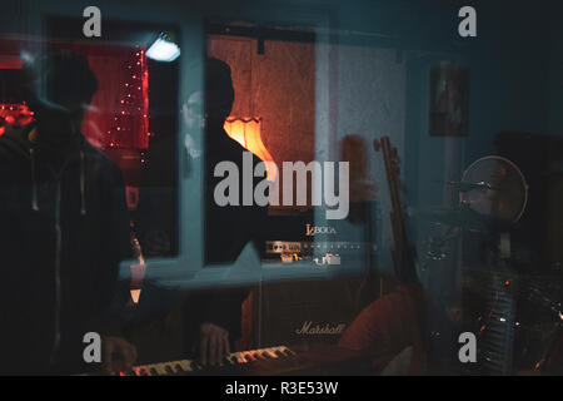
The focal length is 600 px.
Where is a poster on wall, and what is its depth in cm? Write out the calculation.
Location: (449, 100)
Edge pixels: (448, 135), (449, 64)
Apparent size = sqrt((449 - 448)^2 + (135 - 64)^2) = 71 px
True size ≈ 32.7 cm
Depth = focal length * true size / apparent size = 600 * 32.7 / 71 = 276.3 cm
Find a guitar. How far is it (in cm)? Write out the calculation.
Location: (397, 214)
Edge pixels: (385, 137), (408, 282)
Apparent size = sqrt((408 - 385)^2 + (282 - 137)^2) = 147 px
True size ≈ 67.2 cm
Depth = focal length * true size / apparent size = 600 * 67.2 / 147 = 274.3 cm
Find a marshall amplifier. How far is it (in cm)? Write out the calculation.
Location: (304, 311)
Edge pixels: (255, 321), (357, 301)
Apparent size = sqrt((357 - 255)^2 + (321 - 301)^2) = 104 px
True size ≈ 46.6 cm
Depth = focal length * true size / apparent size = 600 * 46.6 / 104 = 268.8 cm
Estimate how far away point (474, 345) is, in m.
2.77
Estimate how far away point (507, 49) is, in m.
2.76
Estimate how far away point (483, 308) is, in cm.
280.6
